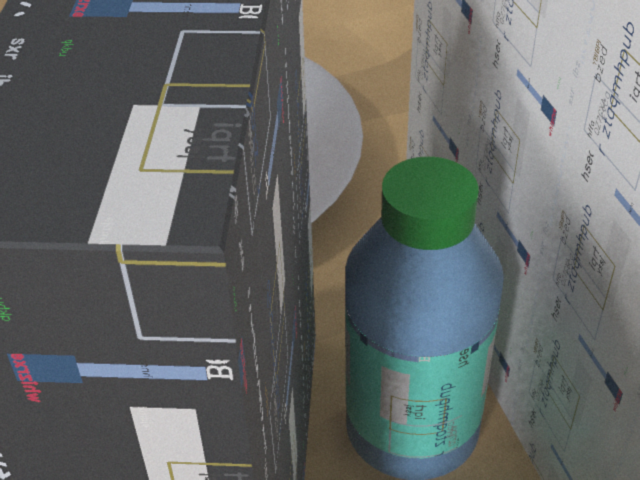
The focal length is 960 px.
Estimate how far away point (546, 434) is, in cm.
35.1
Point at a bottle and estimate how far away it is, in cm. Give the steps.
Pixel: (420, 323)
Edge pixels: (345, 318), (497, 318)
Apparent span = 497 − 345 = 152 px
Real span ≈ 5.1 cm
Distance = focal length × real span ÷ apparent span = 960 × 5.1 ÷ 152 = 32.2 cm
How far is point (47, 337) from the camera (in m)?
0.177
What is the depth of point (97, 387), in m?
0.187
